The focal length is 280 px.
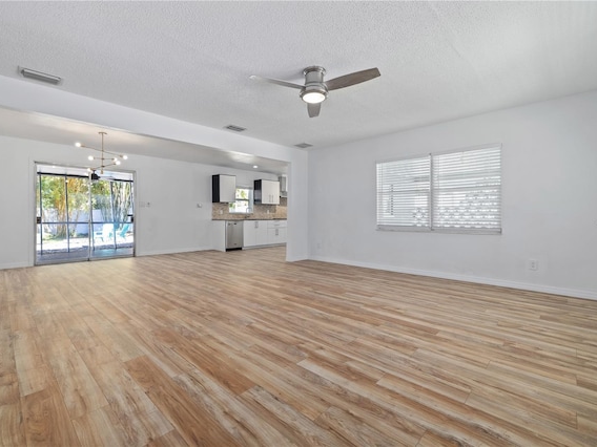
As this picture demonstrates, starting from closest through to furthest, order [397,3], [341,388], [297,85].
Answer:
[341,388] → [397,3] → [297,85]

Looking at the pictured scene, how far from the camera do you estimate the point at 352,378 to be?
177 centimetres

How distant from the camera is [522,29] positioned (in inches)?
91.0

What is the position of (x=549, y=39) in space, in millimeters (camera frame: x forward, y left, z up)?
(2437, -2142, 1576)

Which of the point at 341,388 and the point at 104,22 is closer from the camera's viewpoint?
the point at 341,388

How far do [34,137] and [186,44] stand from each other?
5278mm

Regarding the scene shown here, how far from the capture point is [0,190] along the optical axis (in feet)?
17.8

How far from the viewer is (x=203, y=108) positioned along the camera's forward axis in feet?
13.0

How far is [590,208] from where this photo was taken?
3497mm

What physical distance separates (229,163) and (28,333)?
634 centimetres

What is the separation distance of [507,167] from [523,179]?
273 millimetres

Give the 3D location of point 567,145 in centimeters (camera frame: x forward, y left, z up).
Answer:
(362, -341, 99)

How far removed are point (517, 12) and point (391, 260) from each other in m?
3.93

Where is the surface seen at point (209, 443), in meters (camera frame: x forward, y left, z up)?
(1.25, 0.39, -0.97)

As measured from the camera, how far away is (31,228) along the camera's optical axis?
18.7 ft

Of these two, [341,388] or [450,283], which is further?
[450,283]

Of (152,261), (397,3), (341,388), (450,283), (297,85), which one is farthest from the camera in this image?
(152,261)

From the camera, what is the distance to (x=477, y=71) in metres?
3.00

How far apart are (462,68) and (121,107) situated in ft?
13.8

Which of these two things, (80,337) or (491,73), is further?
(491,73)

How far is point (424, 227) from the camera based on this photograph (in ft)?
16.1

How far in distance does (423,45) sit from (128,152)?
6729mm

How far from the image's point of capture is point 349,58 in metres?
2.69
